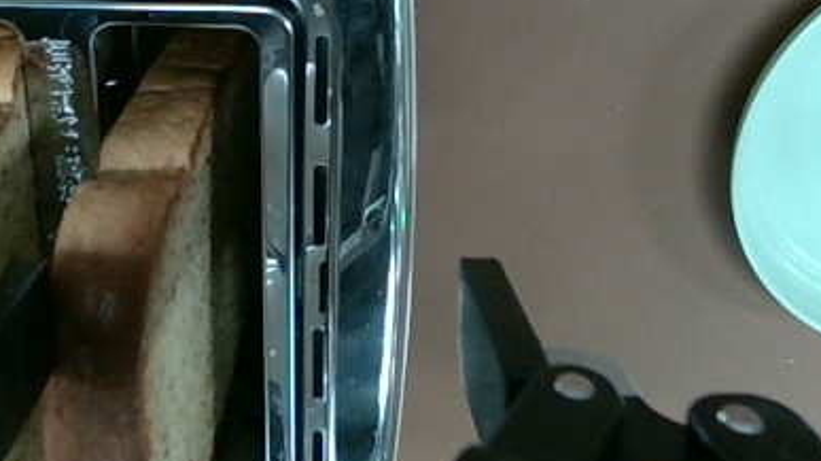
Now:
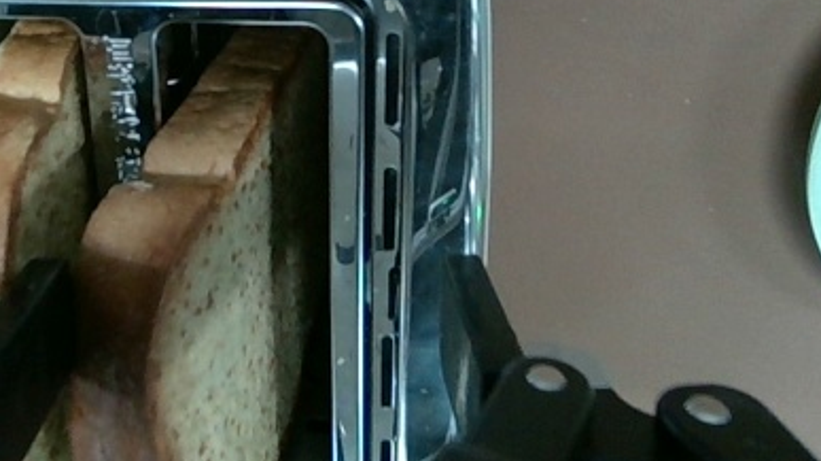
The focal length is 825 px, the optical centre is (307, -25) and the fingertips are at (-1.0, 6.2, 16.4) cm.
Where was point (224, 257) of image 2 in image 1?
[182, 247]
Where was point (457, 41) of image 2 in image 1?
[380, 47]
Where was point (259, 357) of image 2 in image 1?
[201, 351]
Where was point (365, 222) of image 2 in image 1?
[296, 217]
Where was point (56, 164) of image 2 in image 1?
[10, 161]
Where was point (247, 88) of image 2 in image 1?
[191, 85]
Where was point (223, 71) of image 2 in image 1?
[165, 71]
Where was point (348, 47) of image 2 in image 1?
[279, 50]
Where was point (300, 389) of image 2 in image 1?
[231, 387]
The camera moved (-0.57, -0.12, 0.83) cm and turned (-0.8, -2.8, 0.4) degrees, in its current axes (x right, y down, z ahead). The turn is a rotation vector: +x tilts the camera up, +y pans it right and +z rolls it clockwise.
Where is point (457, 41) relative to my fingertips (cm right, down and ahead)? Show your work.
In image 1: (380, 47)
Lens distortion: small
Without the rotation = (380, 47) rotated by (0.8, 2.8, -0.4) degrees = (421, 35)
Shift in x = 421 - 457 = -36 px
Pixels from centre = 421 - 307 = 114 px
Depth = (focal length * move right - pixels from centre * move ahead) / shift = (825 * (-0.57) - 114 * 0.83) / (-36) = (-470.25 - 94.62) / (-36) = -564.87 / (-36) = 15.7 cm
Right of the camera = (x - centre x) * depth / focal length = (457 - 307) * 15.7 / 825 = 2.9 cm
Down from the camera = (y - centre y) * depth / focal length = (41 - (-25)) * 15.7 / 825 = 1.3 cm
Offset = (right, down, depth) - fingertips = (2.9, 1.3, 15.7) - (-1.0, 6.2, 16.4) = (3.9, -4.9, -0.7) cm
Would closing now pinch that exact spot? no
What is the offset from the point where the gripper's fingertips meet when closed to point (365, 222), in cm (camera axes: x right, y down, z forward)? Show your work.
In image 1: (296, 217)
Lens distortion: small
Without the rotation = (296, 217) rotated by (0.8, 2.8, -0.4) degrees = (338, 205)
Shift in x = 338 - 365 = -27 px
Pixels from centre = 338 - 307 = 31 px
Depth = (focal length * move right - pixels from centre * move ahead) / shift = (825 * (-0.57) - 31 * 0.83) / (-27) = (-470.25 - 25.73) / (-27) = -495.98 / (-27) = 18.4 cm
Right of the camera = (x - centre x) * depth / focal length = (365 - 307) * 18.4 / 825 = 1.3 cm
Down from the camera = (y - centre y) * depth / focal length = (222 - (-25)) * 18.4 / 825 = 5.5 cm
Offset = (right, down, depth) - fingertips = (1.3, 5.5, 18.4) - (-1.0, 6.2, 16.4) = (2.3, -0.7, 2.0) cm
Would closing now pinch that exact spot? no
